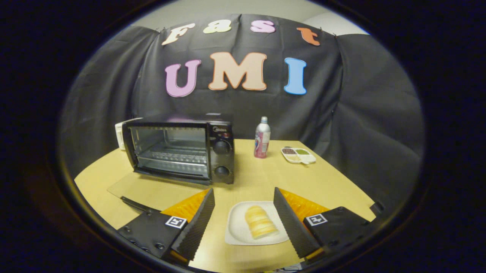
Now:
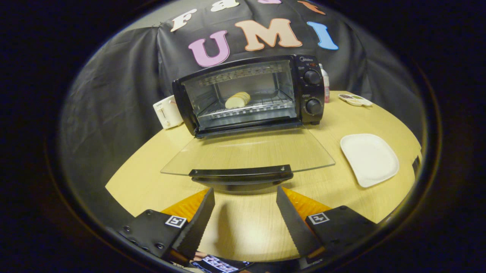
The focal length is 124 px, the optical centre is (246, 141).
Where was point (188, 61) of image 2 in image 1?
[160, 85]
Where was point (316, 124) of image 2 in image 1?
[229, 184]
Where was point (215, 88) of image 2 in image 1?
[162, 128]
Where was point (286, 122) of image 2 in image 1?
[200, 179]
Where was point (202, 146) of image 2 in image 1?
[138, 179]
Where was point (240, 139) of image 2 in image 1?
[162, 184]
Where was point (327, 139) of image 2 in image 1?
[228, 200]
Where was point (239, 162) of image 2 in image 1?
[154, 202]
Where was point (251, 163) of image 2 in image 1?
[160, 205]
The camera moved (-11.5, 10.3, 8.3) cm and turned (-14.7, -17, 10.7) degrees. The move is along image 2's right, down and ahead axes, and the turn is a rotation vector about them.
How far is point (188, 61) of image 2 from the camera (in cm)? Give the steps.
Match in image 1: (160, 85)
Lens distortion: too large to triangulate
Depth by eye ≈ 61.4 cm
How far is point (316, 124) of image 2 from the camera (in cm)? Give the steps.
Match in image 1: (229, 184)
Lens distortion: too large to triangulate
Depth by eye ≈ 30.2 cm
